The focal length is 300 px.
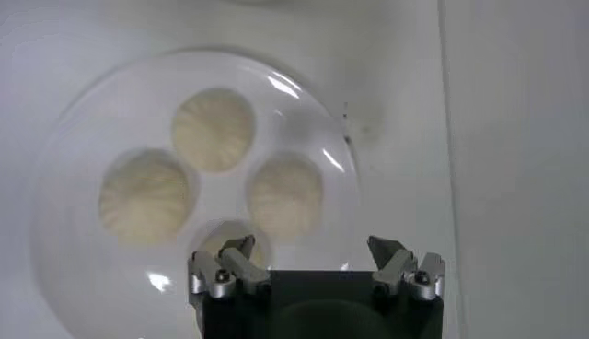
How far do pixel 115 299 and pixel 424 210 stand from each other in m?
0.341

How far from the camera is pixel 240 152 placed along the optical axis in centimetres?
31.6

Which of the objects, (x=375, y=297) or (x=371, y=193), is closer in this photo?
(x=375, y=297)

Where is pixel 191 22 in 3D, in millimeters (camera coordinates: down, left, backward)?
(-160, 114, -323)

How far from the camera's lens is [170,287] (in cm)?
29.1

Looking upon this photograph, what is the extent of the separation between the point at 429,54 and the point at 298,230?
0.919 feet

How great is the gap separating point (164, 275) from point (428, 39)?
1.368 feet

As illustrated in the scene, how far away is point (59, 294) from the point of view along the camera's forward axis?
27.3 cm

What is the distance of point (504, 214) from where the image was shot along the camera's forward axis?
34.1 centimetres

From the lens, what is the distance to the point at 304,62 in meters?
0.347

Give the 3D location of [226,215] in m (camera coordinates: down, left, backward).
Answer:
(0.045, 0.073, -0.310)

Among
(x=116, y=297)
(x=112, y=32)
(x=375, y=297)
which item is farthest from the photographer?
(x=112, y=32)

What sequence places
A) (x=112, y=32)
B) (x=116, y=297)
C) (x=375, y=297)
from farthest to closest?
(x=112, y=32) → (x=116, y=297) → (x=375, y=297)

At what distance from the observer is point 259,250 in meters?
0.313

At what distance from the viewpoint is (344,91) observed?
1.166 feet

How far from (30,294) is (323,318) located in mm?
295

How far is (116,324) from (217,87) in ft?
0.782

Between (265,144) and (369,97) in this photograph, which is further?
(369,97)

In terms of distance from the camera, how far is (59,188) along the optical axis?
0.267 metres

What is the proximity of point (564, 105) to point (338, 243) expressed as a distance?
25.8cm

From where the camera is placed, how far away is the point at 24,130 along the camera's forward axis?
0.918 feet

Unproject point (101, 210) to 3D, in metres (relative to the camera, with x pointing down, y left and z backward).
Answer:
(0.037, 0.184, -0.281)

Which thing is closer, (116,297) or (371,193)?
(116,297)
